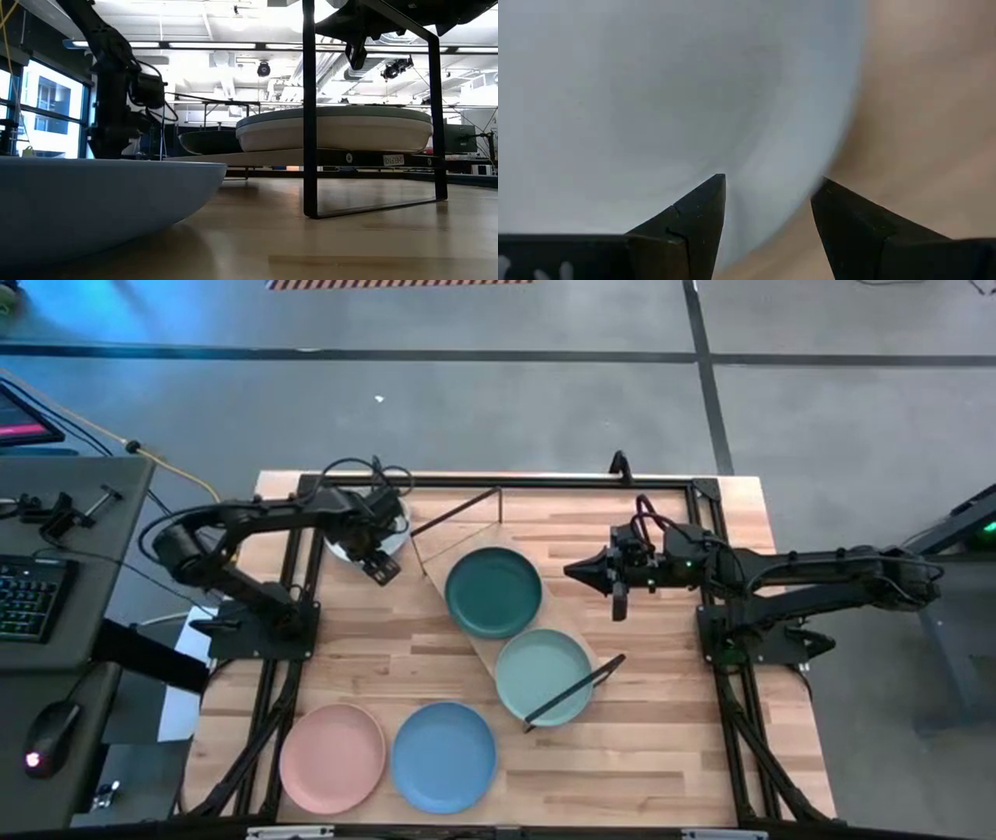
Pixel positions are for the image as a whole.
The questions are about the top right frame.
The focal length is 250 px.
### Checking: how far is the pale plate near (x=654, y=101) from my camera right now? Roughly is fine.
About 4 inches

### Ranking the spot at pixel (x=794, y=72) and the spot at pixel (x=531, y=198) by distance from the camera, which comes out farther?
The spot at pixel (x=531, y=198)

### how far away is the spot at pixel (x=600, y=195) from the camera in this shot
Roughly is fine.
About 5 inches

### How much distance separates the camera from the spot at pixel (x=645, y=213)? Roughly is fine.
About 5 inches

### Depth of the spot at pixel (x=933, y=199) from the viewer? Roughly is fine.
About 5 inches

### Estimate the camera's range to the spot at pixel (x=927, y=252). Roughly is fine.
About 2 inches

### I need to know if the spot at pixel (x=876, y=243) is closer than 4.1 inches to the camera. Answer yes or no.
Yes

### In the actual world, the pale plate near (x=654, y=101) is how far from the spot at pixel (x=933, y=199)? Roughly is fine.
About 5 inches

